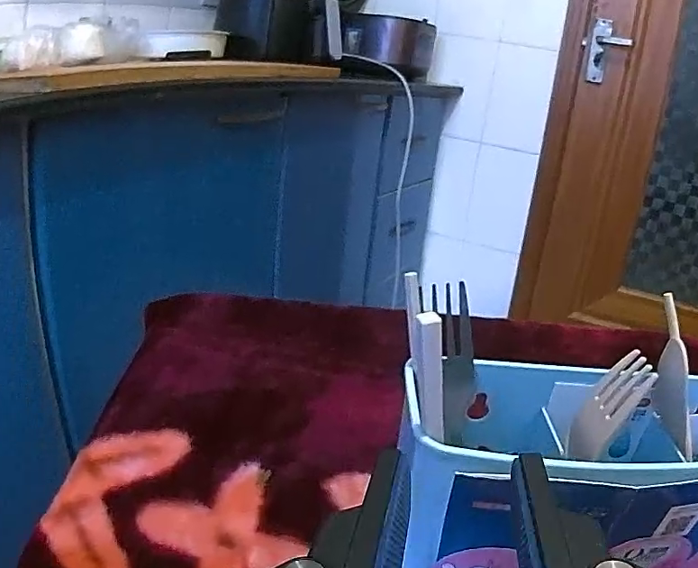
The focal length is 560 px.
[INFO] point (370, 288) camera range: 139.5cm
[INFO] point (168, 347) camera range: 43.2cm
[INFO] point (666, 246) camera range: 133.3cm
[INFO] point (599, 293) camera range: 145.0cm
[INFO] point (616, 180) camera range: 133.9cm
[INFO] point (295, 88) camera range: 85.9cm
